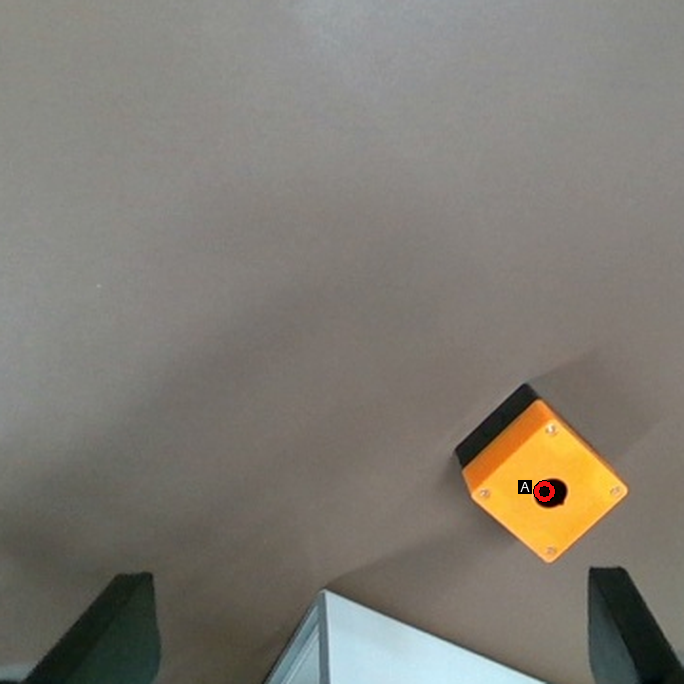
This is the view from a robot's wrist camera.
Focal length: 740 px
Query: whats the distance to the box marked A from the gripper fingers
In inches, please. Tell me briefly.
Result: Around 13.0 in, I'd say.
